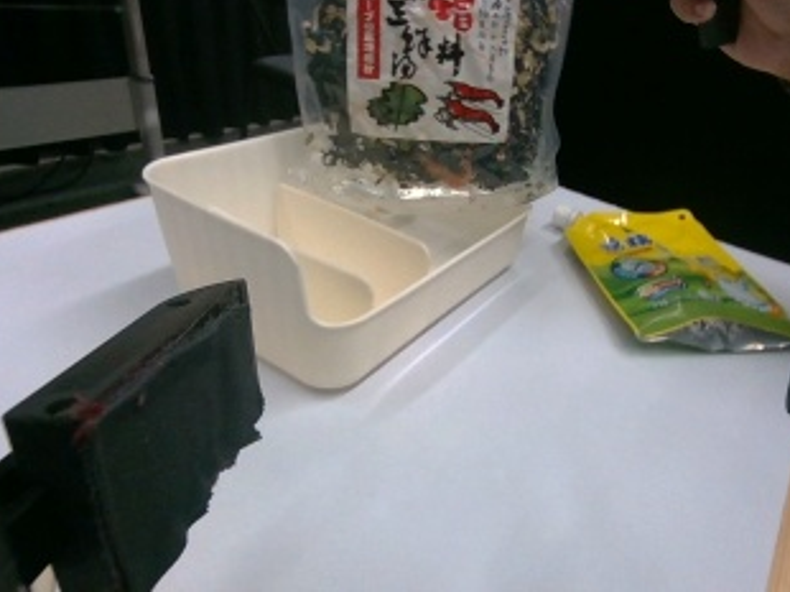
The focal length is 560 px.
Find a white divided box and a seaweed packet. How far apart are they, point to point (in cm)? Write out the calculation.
White divided box: at (386, 271), depth ≈ 33.9 cm
Seaweed packet: at (429, 54), depth ≈ 32.8 cm
Offset across the image ≈ 13.1 cm
Depth offset = 33.9 - 32.8 = 1.1 cm
Straight-line distance = √(offset across the image² + depth offset²) = √(13.1² + 1.1²) = 13.1 cm
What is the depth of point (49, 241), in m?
0.385
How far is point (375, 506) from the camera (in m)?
0.241
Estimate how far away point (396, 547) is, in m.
0.226
